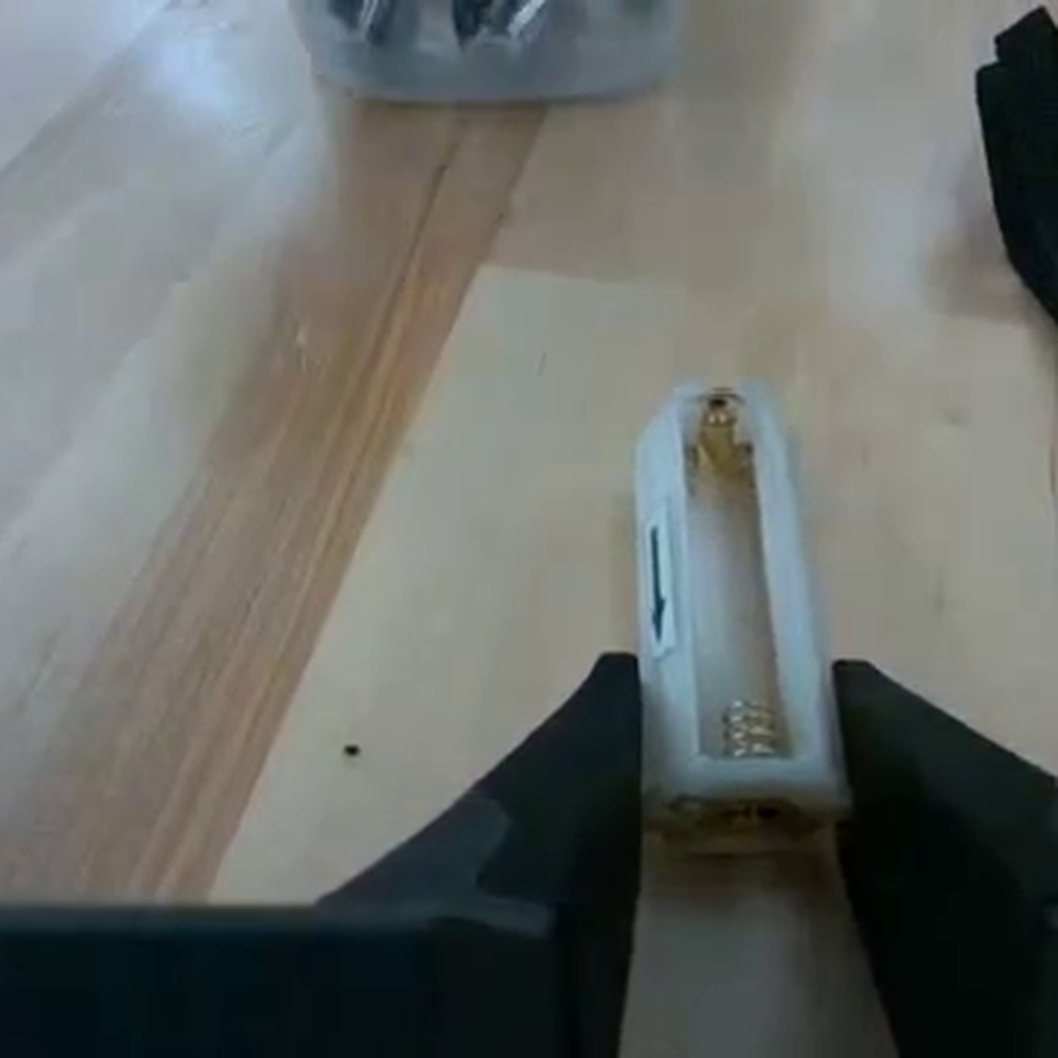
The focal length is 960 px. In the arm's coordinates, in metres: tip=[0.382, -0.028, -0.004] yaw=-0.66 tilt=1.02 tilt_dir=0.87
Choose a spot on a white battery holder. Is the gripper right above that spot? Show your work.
White battery holder: pixel (733, 612)
Spot straight below the gripper: (737, 707)
Error right in the image ≈ -0.001 m
Error up in the image ≈ 0.007 m
Image right, in the arm's axes = (cos(yaw), sin(yaw)) = (cos(-0.66), sin(-0.66)) = (0.790, -0.613)
Image up, in the arm's axes = (-sin(yaw), cos(yaw)) = (0.613, 0.790)
Move = error right × image right + error up × image up = -0.001 × (0.790, -0.613) + 0.007 × (0.613, 0.790) = (0.004, 0.006) m
Goal = tip + move = (0.382, -0.028) + (0.004, 0.006) = (0.386, -0.022) m
Length of the move = √(0.004² + 0.006²) = 0.007 m
Lined up (within 0.02 m)? 0.007 < 0.02, so yes
